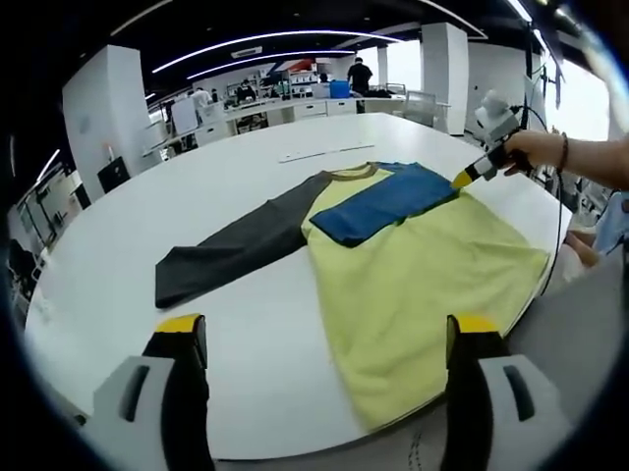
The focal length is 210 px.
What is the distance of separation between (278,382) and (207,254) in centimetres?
20.1

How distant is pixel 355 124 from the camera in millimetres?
843

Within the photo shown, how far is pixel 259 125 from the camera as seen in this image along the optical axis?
410.8 centimetres

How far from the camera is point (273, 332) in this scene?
193 millimetres

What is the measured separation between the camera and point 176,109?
1526 mm

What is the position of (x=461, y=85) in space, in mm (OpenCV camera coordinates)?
(2744, -2918, 2655)

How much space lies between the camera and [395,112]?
101.69 inches

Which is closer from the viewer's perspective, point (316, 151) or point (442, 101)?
point (316, 151)

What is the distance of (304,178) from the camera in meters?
0.45

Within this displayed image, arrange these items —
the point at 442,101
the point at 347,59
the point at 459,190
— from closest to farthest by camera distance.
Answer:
the point at 459,190, the point at 442,101, the point at 347,59

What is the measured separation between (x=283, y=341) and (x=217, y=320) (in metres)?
0.09

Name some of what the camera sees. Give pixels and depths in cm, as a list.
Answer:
- blue sleeve [383, 201]: 32.8 cm
- dark grey sleeve [231, 246]: 28.1 cm
- brown collar [356, 173]: 43.0 cm
- white tabletop [246, 324]: 20.1 cm
- garment [413, 285]: 21.8 cm

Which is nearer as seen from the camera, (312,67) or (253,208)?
(253,208)

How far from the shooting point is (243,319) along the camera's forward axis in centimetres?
20.6

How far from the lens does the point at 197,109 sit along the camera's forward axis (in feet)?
5.55

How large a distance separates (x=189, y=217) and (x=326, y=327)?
38.6cm

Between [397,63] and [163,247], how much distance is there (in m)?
6.08

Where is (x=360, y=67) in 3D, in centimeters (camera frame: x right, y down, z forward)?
(67.8, -306.8, 291.5)
